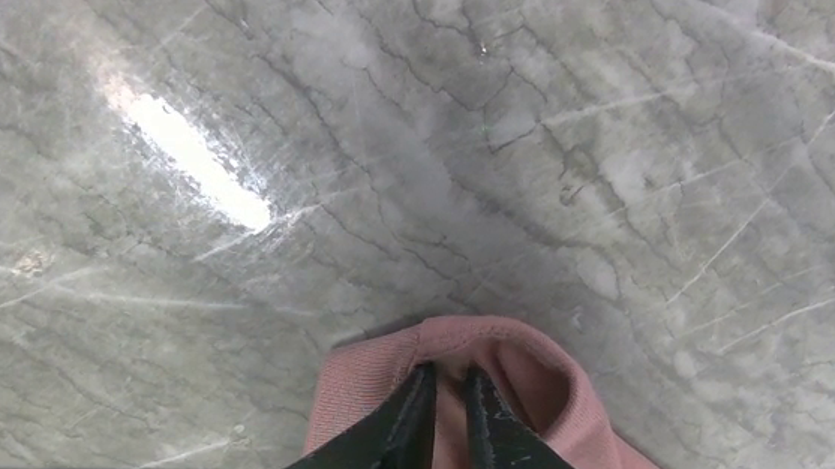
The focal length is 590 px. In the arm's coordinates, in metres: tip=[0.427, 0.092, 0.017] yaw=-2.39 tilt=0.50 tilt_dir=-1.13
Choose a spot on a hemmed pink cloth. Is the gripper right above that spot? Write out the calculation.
Hemmed pink cloth: at (543, 384)
Going straight down, the gripper lands at: (446, 365)
Offset right in the picture ≈ 0.026 m
Offset up in the picture ≈ -0.006 m
Picture right, in the arm's axes = (cos(yaw), sin(yaw)) = (cos(-2.39), sin(-2.39)) = (-0.731, -0.683)
Picture up, in the arm's axes = (-sin(yaw), cos(yaw)) = (0.683, -0.731)
Move = offset right × picture right + offset up × picture up = 0.026 × (-0.731, -0.683) + (-0.006) × (0.683, -0.731) = (-0.023, -0.013) m
Goal = tip + move = (0.427, 0.092) + (-0.023, -0.013) = (0.404, 0.079) m
Length of the move = √((-0.023)² + (-0.013)²) = 0.026 m
Lined up (within 0.02 m)? 0.026 ≥ 0.02, so no
